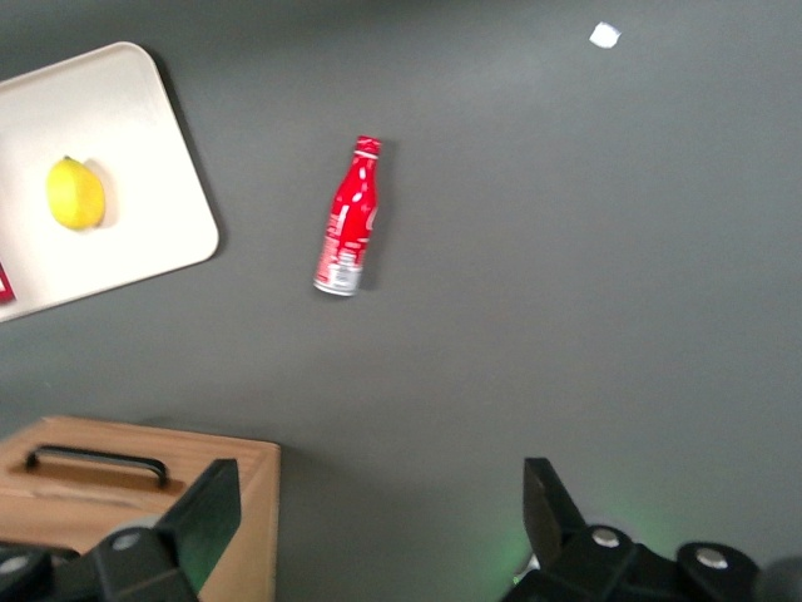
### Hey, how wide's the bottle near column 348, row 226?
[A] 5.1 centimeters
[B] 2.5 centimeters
A

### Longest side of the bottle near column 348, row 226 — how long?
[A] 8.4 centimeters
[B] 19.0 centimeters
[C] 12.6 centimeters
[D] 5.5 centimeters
B

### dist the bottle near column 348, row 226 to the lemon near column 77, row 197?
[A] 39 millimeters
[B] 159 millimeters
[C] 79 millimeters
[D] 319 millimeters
D

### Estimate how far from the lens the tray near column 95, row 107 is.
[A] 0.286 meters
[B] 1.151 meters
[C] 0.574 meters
C

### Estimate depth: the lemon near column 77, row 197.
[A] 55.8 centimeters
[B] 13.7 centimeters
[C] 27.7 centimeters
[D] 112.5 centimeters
A

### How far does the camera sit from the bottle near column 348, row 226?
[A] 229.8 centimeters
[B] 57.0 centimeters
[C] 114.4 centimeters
B

